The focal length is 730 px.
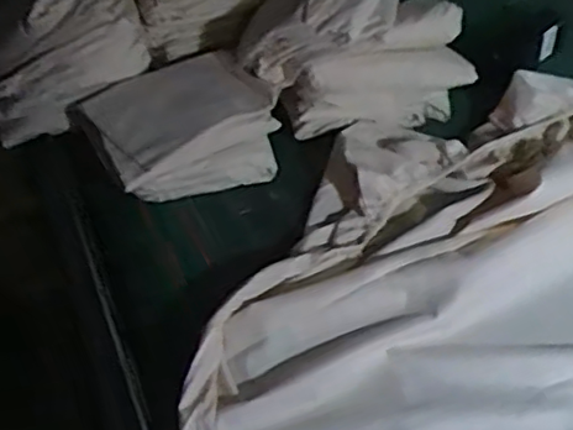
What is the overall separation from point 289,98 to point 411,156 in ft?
0.641

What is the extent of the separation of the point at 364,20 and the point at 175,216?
354 millimetres

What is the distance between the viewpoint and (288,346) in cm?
78.2

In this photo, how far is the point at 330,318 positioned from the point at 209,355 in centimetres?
13.5

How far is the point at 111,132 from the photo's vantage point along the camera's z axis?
951 mm

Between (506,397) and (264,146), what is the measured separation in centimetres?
43.7

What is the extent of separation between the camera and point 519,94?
98.0 centimetres

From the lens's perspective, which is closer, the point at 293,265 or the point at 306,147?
the point at 293,265

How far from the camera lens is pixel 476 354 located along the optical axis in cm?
75.8

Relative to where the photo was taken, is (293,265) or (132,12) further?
(132,12)

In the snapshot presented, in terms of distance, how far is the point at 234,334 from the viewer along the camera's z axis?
2.569 feet

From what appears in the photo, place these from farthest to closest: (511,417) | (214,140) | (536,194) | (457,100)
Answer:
(457,100) → (214,140) → (536,194) → (511,417)

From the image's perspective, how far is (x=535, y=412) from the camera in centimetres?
71.6

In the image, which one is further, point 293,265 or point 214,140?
point 214,140

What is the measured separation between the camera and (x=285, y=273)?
82.7cm

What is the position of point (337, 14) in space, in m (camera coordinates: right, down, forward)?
(0.064, -0.251, 0.919)

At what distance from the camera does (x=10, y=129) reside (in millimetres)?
1055

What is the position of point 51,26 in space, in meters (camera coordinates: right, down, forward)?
(-0.321, -0.257, 0.988)

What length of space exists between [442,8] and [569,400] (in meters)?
0.564

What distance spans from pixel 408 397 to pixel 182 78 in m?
0.552

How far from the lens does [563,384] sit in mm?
730

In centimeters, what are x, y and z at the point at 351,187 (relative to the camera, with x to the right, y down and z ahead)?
(8.3, -3.5, 93.9)

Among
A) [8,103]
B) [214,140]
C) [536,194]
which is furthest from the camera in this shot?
[8,103]
